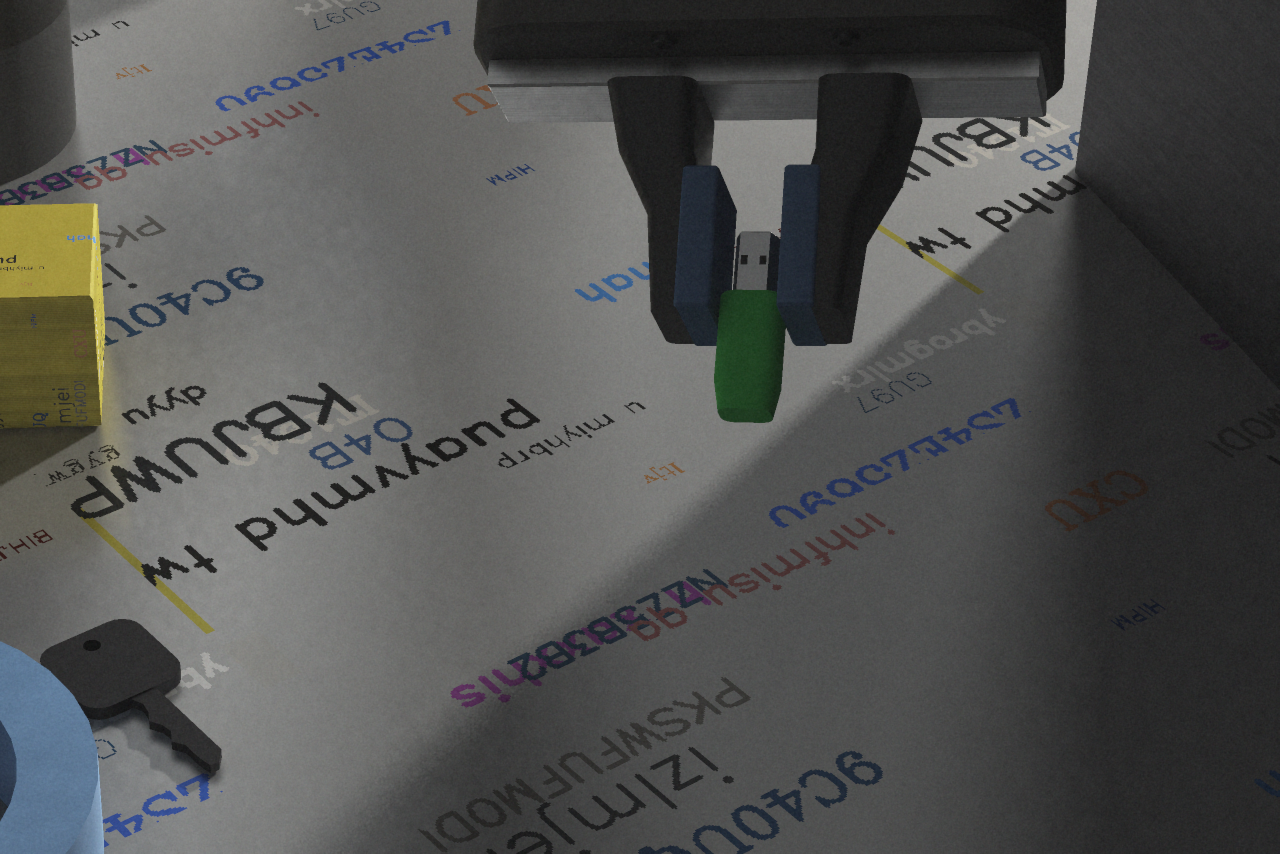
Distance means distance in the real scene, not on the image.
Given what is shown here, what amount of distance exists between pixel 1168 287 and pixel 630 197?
0.482 ft

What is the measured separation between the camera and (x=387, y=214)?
918 mm

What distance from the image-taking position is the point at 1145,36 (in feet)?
2.943

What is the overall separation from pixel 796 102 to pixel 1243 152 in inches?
9.80

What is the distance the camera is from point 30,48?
0.909 meters

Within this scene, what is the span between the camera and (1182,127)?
2.912 ft

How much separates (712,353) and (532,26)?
0.798 ft

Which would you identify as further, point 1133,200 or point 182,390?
point 1133,200

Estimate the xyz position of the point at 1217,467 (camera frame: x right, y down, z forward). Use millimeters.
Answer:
(141, 10, 837)

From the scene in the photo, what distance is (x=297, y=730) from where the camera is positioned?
29.30 inches

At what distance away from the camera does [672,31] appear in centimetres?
63.2

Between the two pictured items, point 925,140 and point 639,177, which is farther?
point 925,140

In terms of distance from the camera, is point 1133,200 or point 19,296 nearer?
point 19,296

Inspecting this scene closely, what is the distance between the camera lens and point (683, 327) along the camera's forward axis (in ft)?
2.080

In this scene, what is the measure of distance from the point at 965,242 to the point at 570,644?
0.204m

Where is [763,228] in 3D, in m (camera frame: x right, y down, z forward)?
(0.033, -0.053, 0.919)

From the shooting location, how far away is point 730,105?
0.647 metres
